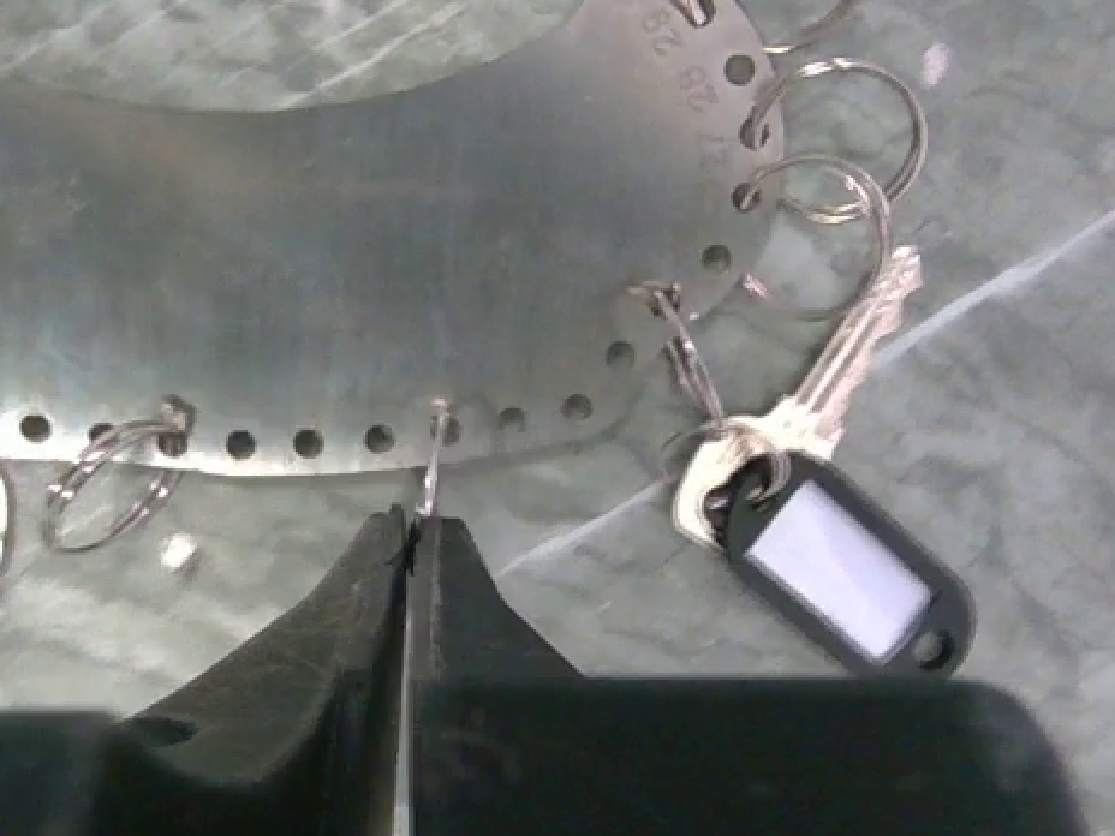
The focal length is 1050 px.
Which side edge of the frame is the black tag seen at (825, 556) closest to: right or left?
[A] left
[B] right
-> [B]
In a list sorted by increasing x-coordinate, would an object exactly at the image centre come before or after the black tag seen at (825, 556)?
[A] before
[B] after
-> [A]
